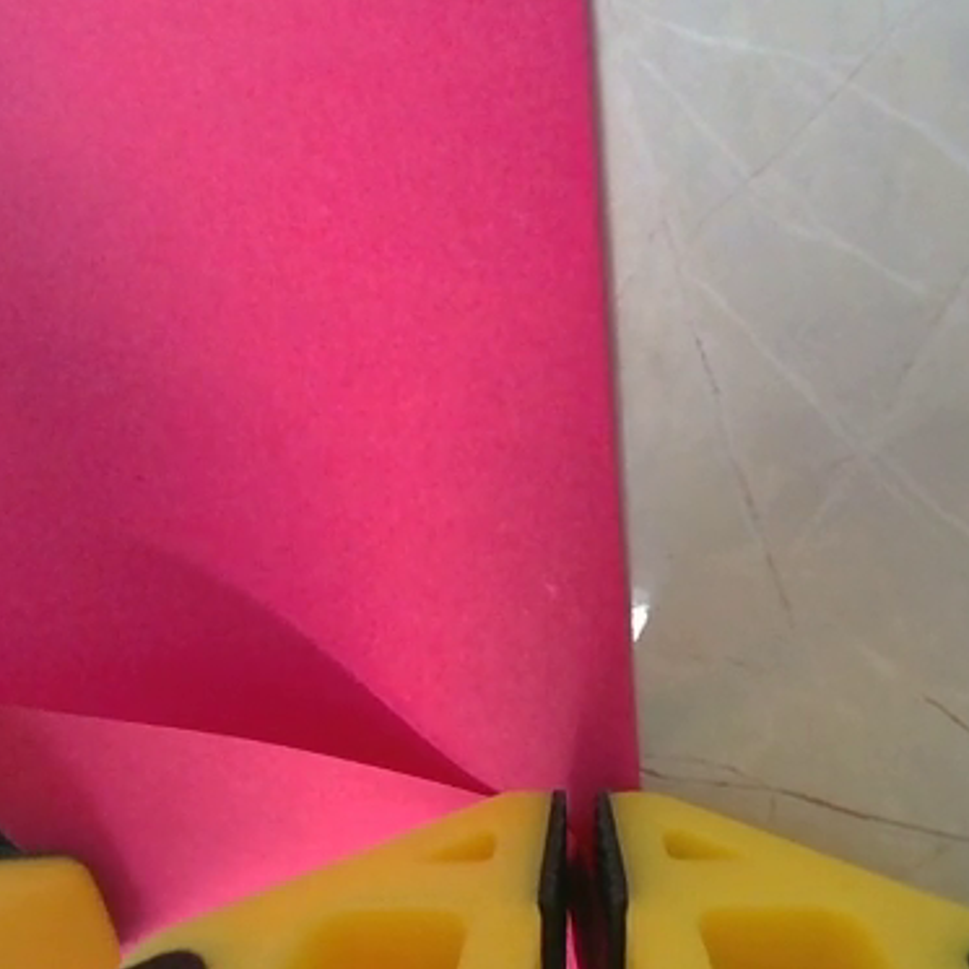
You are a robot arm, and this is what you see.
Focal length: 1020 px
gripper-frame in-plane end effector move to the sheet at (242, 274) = left by 1.3 inches / up by 1.7 inches
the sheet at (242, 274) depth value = 4.0 inches
